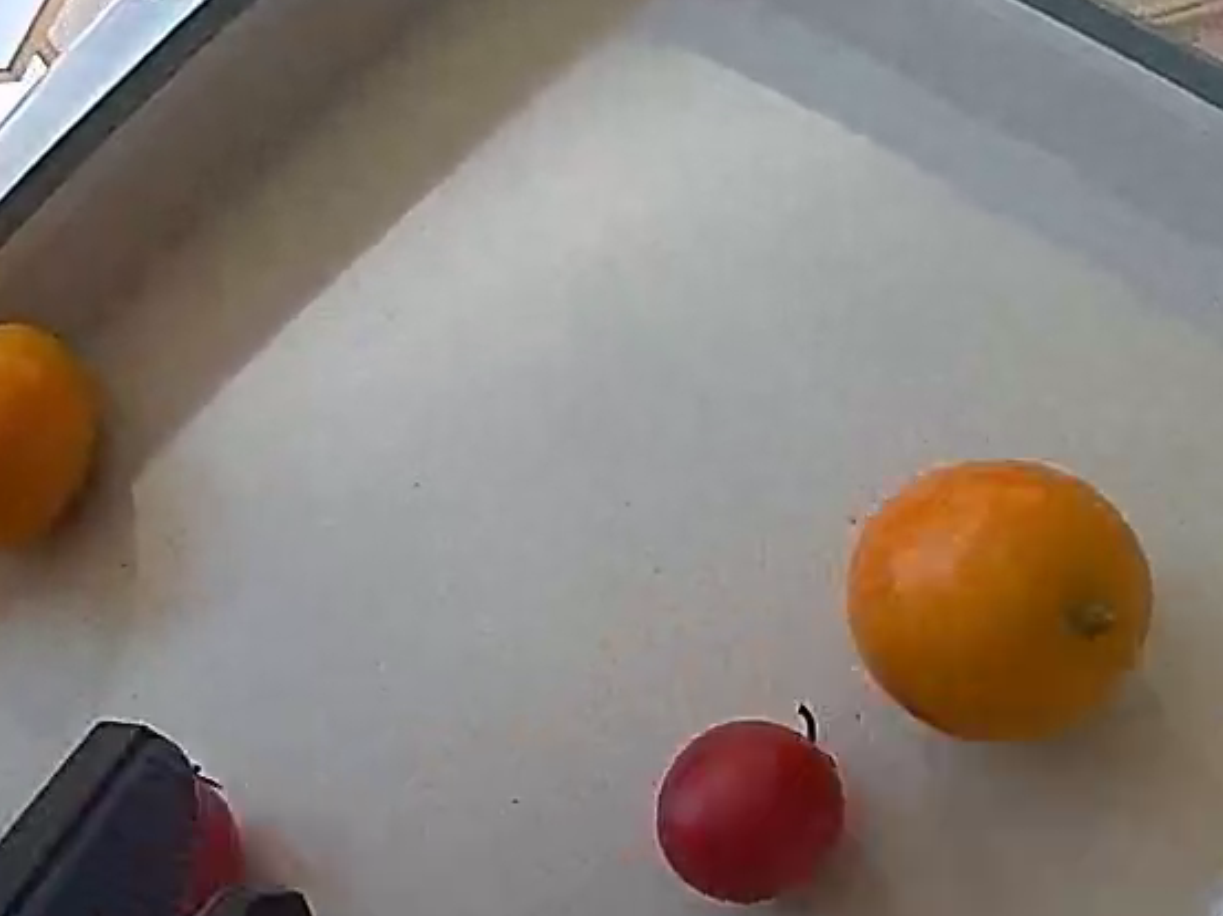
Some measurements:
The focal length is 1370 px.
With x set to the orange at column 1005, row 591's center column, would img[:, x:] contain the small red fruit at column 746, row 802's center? no
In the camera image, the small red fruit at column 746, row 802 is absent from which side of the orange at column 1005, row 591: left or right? right
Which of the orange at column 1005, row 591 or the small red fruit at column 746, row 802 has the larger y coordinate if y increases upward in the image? the orange
